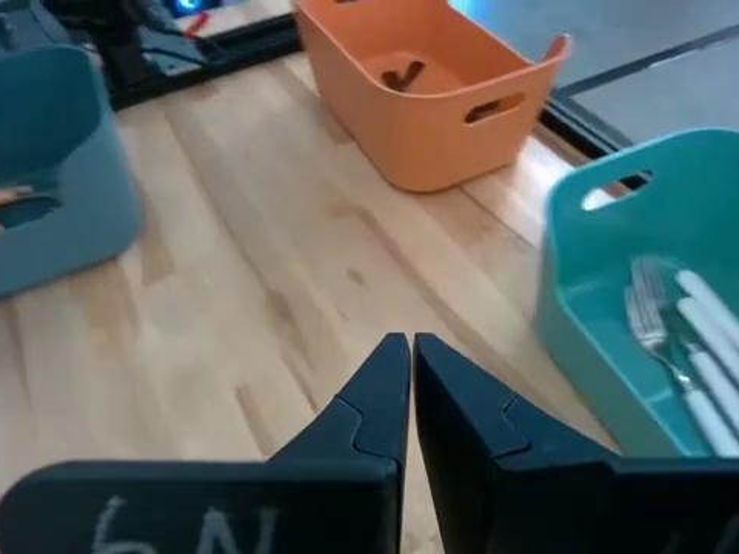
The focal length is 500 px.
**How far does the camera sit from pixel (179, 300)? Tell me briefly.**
Pixel (179, 300) lies at roughly 42 centimetres from the camera.

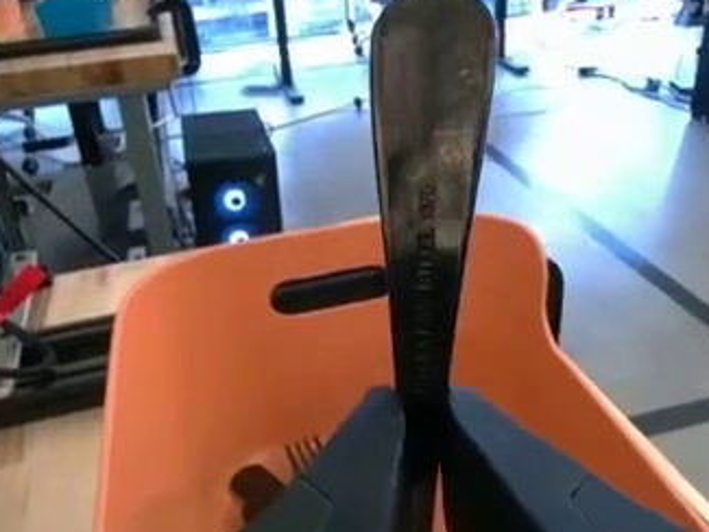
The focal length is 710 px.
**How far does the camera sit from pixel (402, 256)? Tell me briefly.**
Pixel (402, 256) lies at roughly 9 centimetres from the camera.

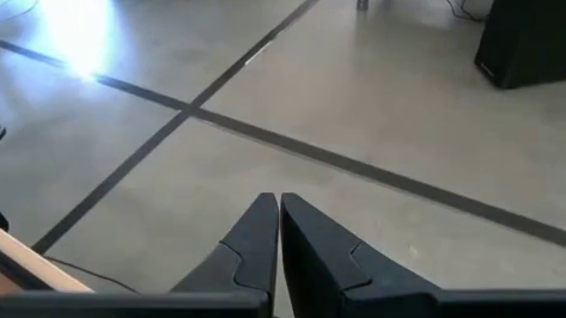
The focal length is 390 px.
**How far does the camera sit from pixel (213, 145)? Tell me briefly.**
Pixel (213, 145) lies at roughly 187 centimetres from the camera.

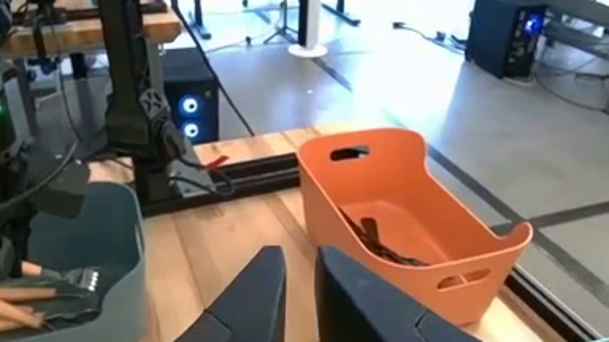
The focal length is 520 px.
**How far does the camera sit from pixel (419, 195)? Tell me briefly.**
Pixel (419, 195) lies at roughly 73 centimetres from the camera.

